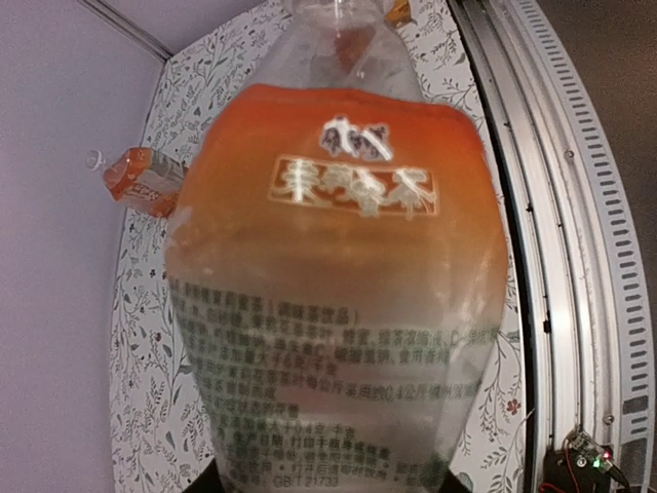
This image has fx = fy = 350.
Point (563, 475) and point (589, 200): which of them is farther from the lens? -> point (589, 200)
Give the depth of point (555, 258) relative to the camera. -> 0.296 m
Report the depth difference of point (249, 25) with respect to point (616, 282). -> 0.402 m
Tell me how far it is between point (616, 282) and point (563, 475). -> 0.192 m
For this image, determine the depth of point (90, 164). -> 0.426 m
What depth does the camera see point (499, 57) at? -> 0.373 m
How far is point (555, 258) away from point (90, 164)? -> 0.601 m
